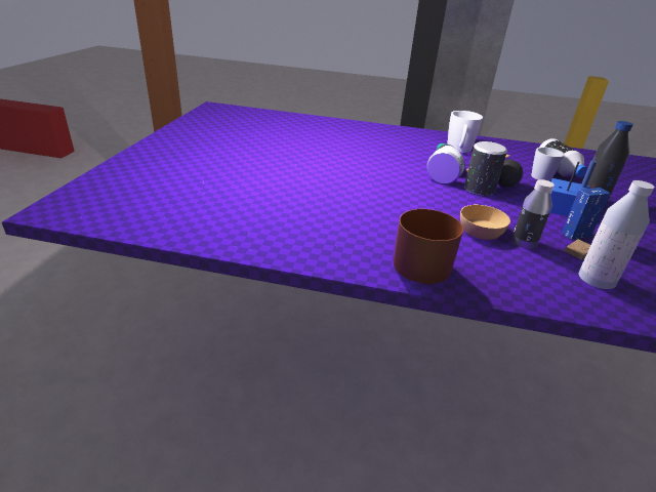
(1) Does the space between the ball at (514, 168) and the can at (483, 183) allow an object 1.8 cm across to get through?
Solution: No.
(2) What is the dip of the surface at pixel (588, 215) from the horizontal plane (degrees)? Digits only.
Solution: 90
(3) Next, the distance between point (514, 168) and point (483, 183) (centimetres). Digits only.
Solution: 9.6
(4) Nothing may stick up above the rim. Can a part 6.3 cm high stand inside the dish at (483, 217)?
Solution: No.
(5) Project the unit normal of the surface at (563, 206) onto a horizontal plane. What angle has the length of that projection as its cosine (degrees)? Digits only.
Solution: 0
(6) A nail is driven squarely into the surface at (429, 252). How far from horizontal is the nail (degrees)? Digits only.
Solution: 1
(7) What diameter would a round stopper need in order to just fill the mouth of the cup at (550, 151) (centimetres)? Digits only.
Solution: 6.0
